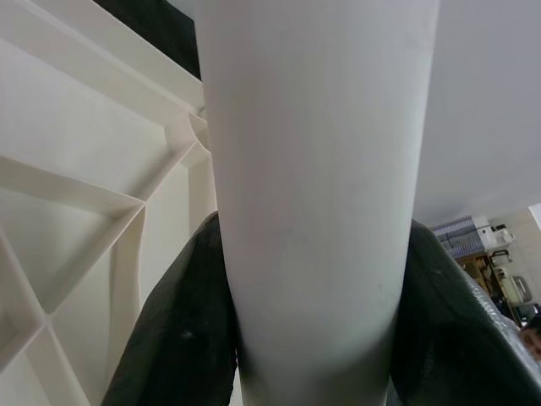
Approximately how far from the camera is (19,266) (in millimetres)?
153

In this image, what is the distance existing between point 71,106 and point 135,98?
50 mm

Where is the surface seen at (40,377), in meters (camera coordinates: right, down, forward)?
(-0.096, 0.073, 0.142)

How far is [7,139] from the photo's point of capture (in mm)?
172

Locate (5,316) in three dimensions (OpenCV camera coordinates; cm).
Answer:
(-10.9, 4.7, 13.9)

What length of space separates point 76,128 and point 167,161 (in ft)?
0.21

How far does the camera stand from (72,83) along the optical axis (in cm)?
21.9

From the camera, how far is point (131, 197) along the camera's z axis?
0.706ft

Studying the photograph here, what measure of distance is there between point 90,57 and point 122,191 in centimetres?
9.5

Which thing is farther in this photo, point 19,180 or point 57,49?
point 57,49

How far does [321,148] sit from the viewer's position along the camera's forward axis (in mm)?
51

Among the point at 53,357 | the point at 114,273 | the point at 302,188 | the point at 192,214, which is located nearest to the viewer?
the point at 302,188

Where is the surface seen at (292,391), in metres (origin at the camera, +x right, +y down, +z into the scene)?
(0.004, 0.035, 0.063)

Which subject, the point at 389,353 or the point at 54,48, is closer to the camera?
the point at 389,353

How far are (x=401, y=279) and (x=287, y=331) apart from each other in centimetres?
2.3

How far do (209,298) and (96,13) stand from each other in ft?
0.82

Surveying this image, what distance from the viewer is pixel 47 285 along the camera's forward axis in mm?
158

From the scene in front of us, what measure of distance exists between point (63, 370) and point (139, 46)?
0.717ft

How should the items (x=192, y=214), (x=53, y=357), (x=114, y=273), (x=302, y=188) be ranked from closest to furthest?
(x=302, y=188), (x=53, y=357), (x=114, y=273), (x=192, y=214)

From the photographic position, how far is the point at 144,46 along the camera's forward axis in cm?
26.0

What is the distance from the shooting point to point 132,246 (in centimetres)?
20.2

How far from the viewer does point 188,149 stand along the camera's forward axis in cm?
27.5

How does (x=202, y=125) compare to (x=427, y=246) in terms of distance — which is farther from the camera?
(x=202, y=125)
